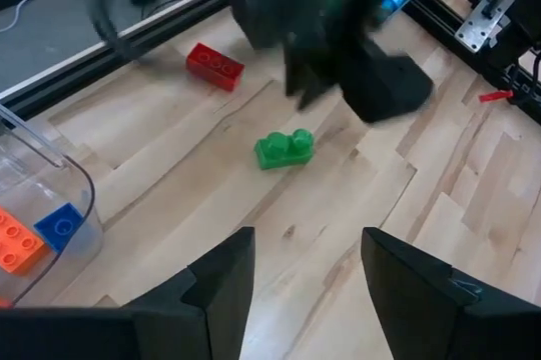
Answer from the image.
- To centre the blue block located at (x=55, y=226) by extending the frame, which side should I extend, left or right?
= left
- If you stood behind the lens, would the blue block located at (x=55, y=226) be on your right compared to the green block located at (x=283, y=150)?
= no
